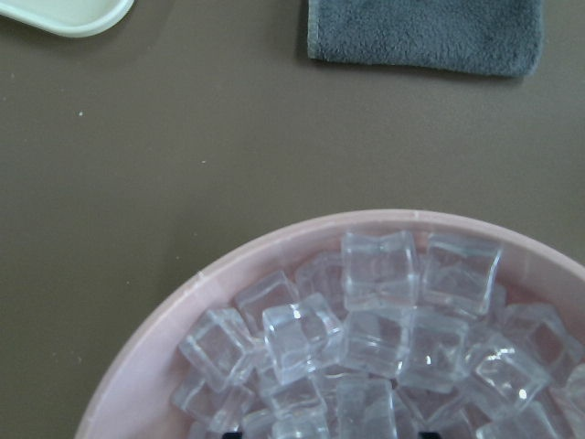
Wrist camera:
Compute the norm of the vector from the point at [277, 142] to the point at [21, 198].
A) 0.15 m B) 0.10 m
A
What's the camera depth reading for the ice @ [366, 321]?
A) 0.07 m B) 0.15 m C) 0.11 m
B
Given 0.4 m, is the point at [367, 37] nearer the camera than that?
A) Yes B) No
A
